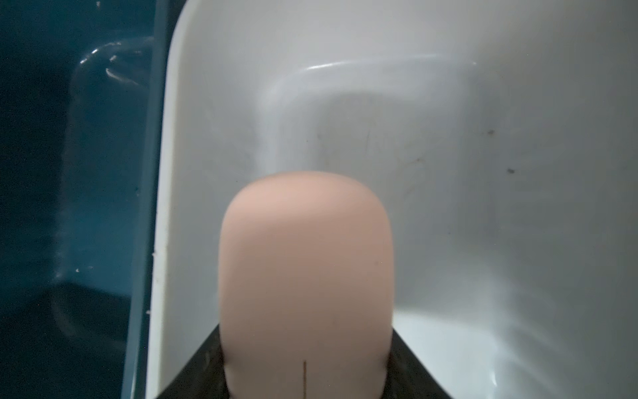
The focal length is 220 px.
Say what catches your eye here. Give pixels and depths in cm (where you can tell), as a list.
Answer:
- pale pink mouse (305,259)
- white box (448,138): 11.7 cm

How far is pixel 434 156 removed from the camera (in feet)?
0.389

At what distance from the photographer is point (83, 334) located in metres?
0.168

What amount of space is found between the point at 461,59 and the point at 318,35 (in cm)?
6.6

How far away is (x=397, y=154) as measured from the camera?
0.403ft

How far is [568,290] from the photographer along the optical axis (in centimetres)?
9.0

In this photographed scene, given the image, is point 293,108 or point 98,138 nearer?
point 293,108

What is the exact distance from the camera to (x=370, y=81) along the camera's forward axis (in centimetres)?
12.1

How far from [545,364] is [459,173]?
0.084 m

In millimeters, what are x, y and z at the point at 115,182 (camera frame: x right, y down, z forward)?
(-143, -12, 167)

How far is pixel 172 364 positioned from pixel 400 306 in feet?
0.353

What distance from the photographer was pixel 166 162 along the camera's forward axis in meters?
0.078

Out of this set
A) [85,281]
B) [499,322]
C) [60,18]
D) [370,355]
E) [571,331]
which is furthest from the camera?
[85,281]

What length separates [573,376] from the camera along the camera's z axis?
85mm

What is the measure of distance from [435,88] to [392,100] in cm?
2.1

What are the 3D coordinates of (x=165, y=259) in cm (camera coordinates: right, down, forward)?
(-4.9, 2.0, 7.8)

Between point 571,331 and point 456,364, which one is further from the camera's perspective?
point 456,364

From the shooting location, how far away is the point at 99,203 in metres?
0.169
